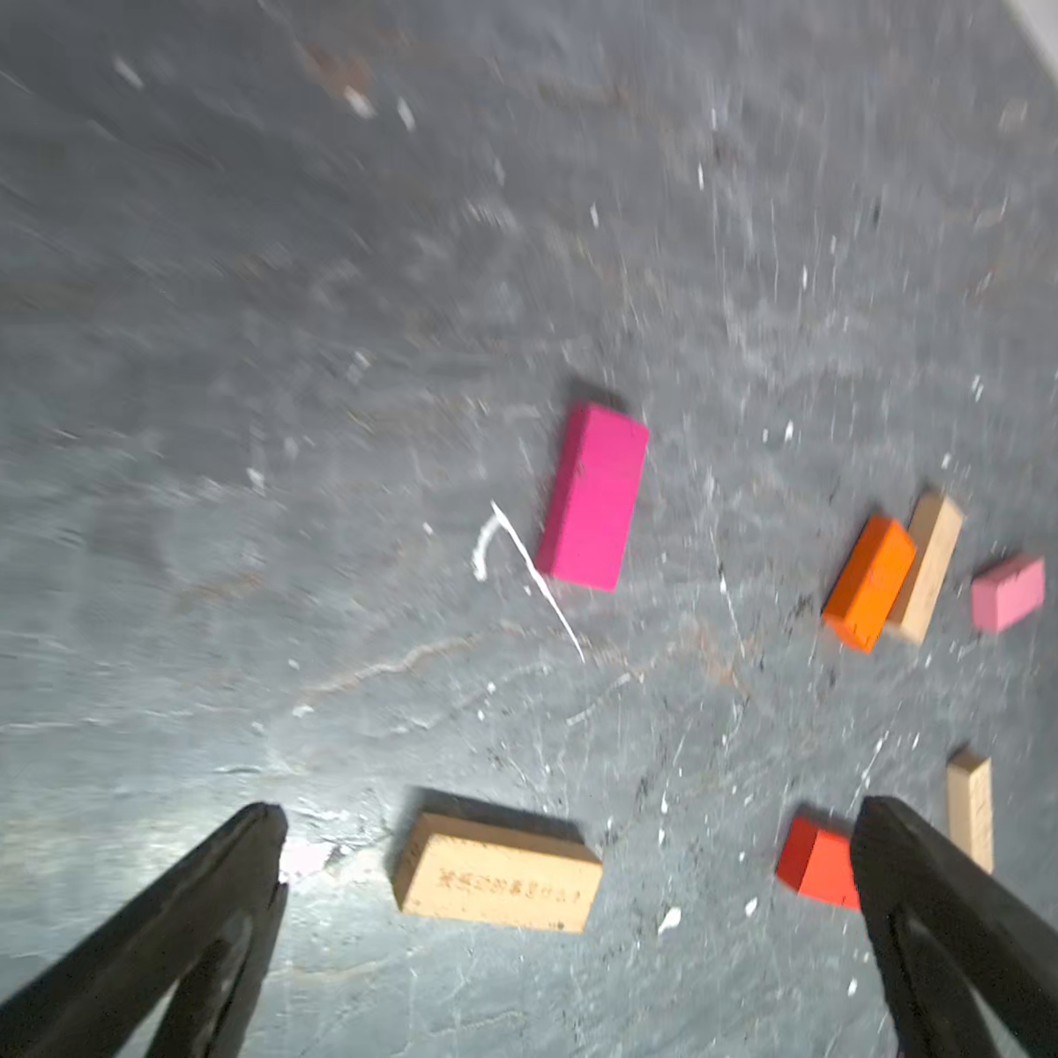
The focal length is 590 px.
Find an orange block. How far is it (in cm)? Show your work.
Location: (876, 570)
Opposite edges: (843, 641), (899, 523)
Apparent span = sqrt((899 - 843)^2 + (641 - 523)^2) = 131 px
Physical span ≈ 6.6 cm
Depth = focal length * physical span / apparent span = 590 * 6.6 / 131 = 29.7 cm
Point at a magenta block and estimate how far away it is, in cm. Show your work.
Location: (583, 548)
Opposite edges: (554, 487), (634, 506)
Apparent span = sqrt((634 - 554)^2 + (506 - 487)^2) = 82 px
Physical span ≈ 3.1 cm
Depth = focal length * physical span / apparent span = 590 * 3.1 / 82 = 22.3 cm
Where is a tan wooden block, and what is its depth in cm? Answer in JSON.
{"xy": [477, 872], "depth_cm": 20.2}
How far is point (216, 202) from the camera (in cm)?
16.6
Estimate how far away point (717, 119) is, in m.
0.253
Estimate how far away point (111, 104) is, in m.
0.154
